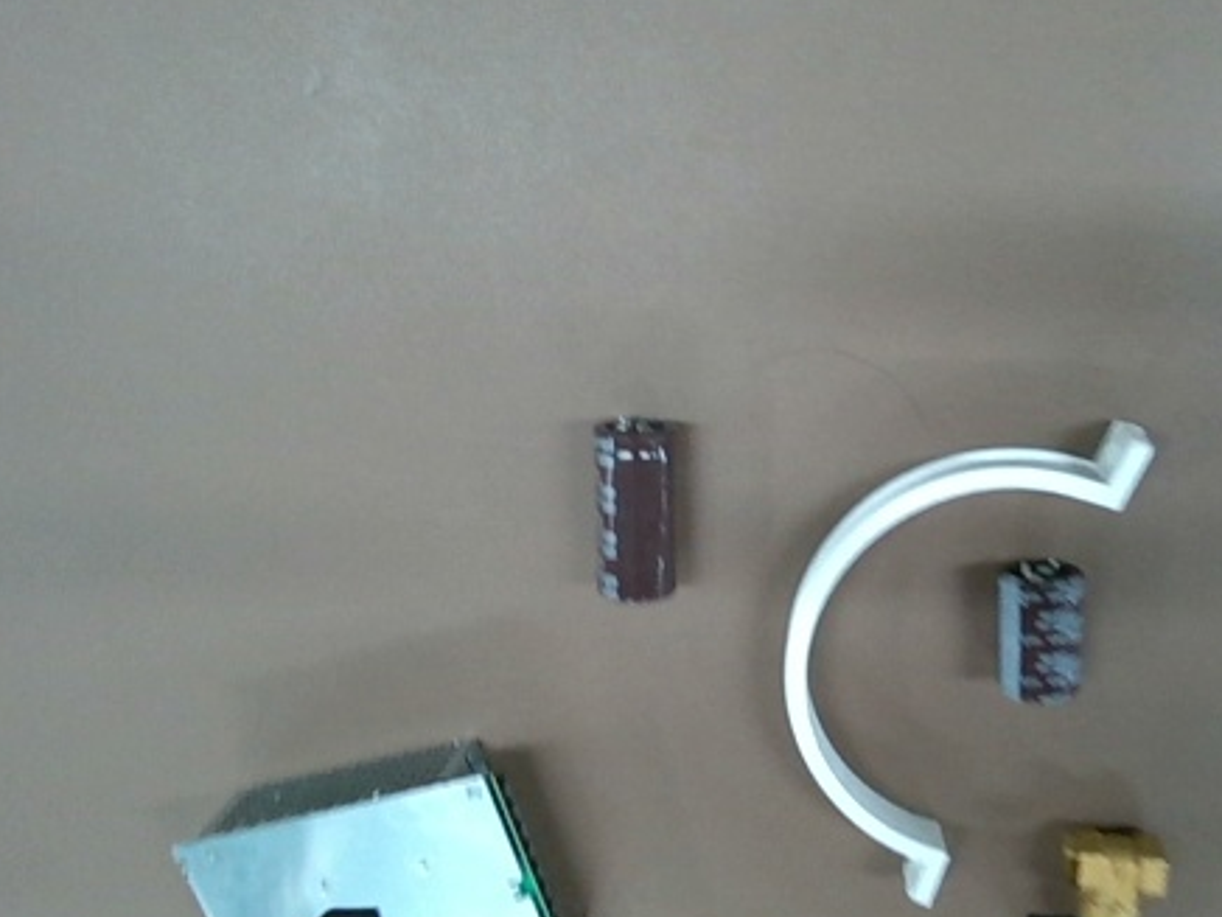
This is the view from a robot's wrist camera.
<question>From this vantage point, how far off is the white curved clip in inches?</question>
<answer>15.7</answer>
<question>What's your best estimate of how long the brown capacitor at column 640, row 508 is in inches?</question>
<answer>2.5</answer>
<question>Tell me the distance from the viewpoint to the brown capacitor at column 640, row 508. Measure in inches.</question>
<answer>14.9</answer>
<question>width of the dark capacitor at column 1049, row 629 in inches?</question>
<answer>1.2</answer>
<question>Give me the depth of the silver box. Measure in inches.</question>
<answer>16.3</answer>
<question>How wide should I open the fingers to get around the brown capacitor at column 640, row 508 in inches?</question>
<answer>1.1</answer>
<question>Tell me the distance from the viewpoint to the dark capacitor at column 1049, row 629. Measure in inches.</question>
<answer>15.1</answer>
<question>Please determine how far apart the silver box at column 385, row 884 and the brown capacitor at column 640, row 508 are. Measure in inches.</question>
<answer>7.0</answer>
